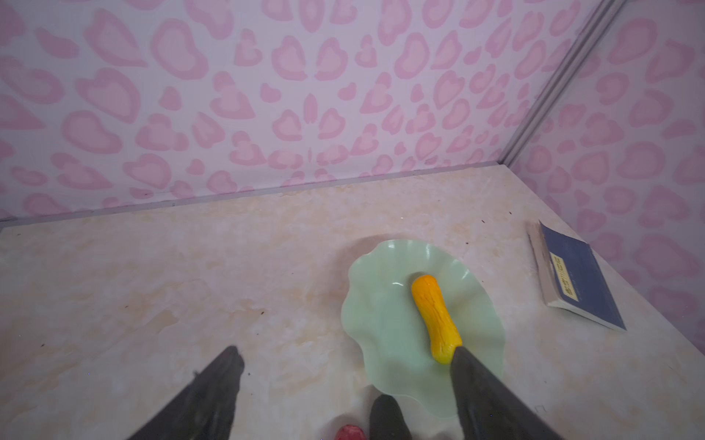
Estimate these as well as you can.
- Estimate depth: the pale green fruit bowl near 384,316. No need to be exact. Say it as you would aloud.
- thirty-nine centimetres
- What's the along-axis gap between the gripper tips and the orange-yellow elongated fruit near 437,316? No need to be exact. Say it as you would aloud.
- nineteen centimetres
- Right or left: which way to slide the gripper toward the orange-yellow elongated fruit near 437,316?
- right
